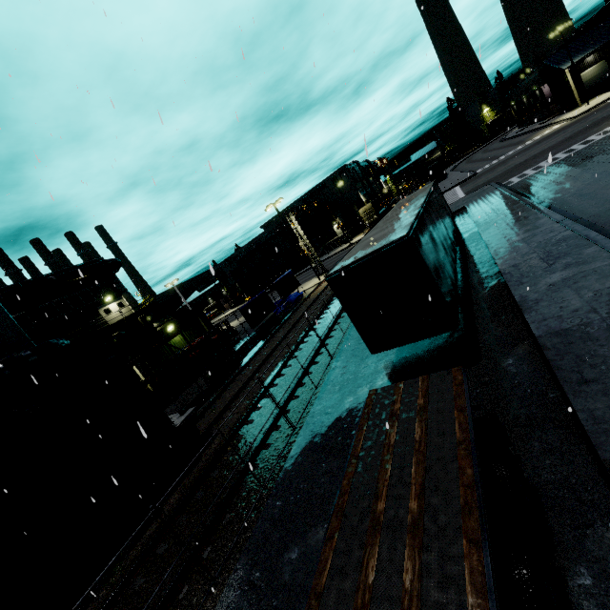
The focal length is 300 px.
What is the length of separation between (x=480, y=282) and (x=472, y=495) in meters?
10.7

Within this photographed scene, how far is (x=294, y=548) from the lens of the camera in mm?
6258

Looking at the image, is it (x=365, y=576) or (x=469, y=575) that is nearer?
(x=469, y=575)

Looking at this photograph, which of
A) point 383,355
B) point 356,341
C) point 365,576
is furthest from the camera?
point 356,341

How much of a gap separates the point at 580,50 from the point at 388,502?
203 feet

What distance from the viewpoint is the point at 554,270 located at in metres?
9.30

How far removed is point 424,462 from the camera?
14.6 feet

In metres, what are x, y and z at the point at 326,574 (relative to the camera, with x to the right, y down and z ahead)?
(0.27, 3.37, 3.82)

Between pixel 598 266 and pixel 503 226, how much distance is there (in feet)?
26.9

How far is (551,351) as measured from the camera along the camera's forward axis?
6.56 meters

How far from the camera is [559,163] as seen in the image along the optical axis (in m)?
21.8

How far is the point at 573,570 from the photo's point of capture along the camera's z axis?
12.6 feet

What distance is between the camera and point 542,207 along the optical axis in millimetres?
14734

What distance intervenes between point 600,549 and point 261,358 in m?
16.6

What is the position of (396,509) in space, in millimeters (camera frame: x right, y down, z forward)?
(1218, 2736, 4082)

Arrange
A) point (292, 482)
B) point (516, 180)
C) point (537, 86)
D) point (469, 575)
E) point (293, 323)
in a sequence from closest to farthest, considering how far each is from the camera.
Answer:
point (469, 575)
point (292, 482)
point (293, 323)
point (516, 180)
point (537, 86)

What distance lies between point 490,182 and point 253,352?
28.6m

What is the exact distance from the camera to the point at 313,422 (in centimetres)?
966

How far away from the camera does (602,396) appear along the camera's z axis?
5.09 metres

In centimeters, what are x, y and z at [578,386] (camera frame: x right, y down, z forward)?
(491, 147, 549)

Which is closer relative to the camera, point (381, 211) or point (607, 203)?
point (607, 203)

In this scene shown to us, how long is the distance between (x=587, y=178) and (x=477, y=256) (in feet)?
23.5

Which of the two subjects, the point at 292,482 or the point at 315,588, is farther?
the point at 292,482
